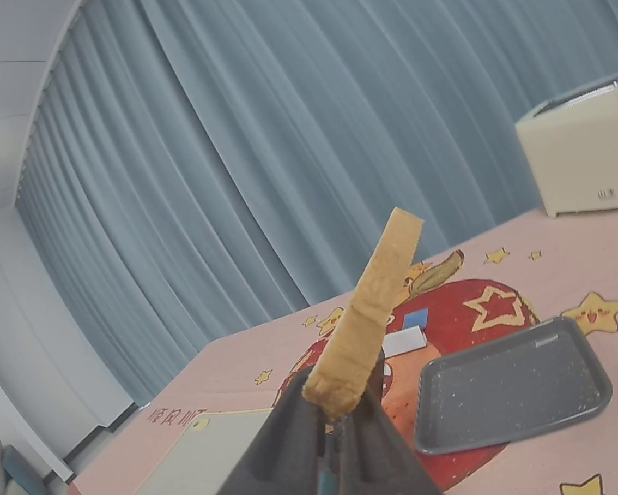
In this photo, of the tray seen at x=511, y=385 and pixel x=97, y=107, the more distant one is pixel x=97, y=107.
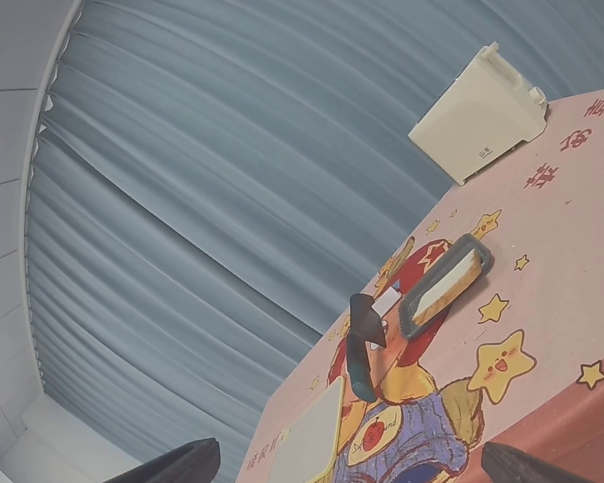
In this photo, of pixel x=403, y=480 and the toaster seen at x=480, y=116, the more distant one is the toaster seen at x=480, y=116.
